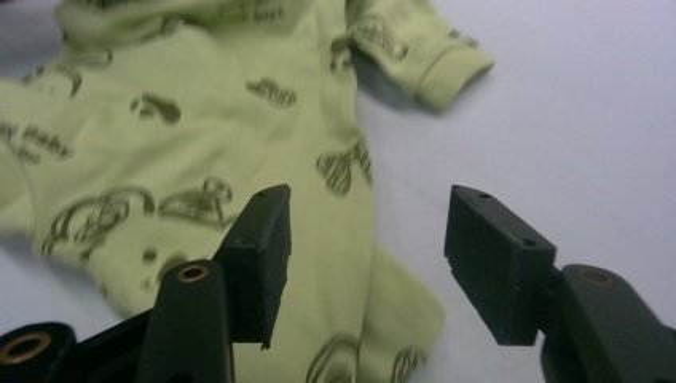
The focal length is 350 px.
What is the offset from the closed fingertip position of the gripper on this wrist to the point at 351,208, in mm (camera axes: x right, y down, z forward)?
(-2, 2, 60)

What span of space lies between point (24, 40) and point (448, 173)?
34.7 cm

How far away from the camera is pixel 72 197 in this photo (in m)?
0.157

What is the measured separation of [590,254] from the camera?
17.0cm

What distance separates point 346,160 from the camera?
187 mm

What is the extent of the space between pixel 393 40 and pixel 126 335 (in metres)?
0.230

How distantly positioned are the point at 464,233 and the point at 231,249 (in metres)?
0.058

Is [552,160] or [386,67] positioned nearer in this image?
[552,160]

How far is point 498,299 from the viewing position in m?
0.076

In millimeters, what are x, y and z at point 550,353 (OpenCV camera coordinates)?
(41, 31, 66)

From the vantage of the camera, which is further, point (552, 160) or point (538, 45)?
point (538, 45)

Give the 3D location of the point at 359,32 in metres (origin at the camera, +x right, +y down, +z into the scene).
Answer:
(0.015, -0.110, 0.241)

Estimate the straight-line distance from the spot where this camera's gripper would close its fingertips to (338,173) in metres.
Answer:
0.073

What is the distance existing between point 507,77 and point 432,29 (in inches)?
2.38

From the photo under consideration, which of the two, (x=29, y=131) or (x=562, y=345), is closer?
(x=562, y=345)

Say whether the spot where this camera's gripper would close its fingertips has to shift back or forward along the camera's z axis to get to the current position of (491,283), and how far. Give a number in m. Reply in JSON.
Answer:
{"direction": "back", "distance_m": 0.034}

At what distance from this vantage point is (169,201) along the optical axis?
0.167m

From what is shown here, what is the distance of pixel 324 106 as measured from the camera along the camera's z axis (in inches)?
8.18

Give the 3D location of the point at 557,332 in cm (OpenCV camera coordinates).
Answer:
(4.1, 2.7, 6.5)

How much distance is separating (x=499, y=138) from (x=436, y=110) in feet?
0.137

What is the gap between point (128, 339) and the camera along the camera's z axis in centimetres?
6.1

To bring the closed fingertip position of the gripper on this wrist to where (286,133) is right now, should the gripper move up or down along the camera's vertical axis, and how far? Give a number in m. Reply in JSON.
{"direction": "up", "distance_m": 0.040}

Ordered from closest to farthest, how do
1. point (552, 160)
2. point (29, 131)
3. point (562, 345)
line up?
point (562, 345) < point (29, 131) < point (552, 160)

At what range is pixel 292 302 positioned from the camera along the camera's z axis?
0.138m

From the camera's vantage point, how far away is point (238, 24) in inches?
9.26

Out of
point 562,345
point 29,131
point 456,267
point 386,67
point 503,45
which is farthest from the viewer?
point 503,45

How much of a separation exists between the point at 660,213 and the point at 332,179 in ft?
0.563
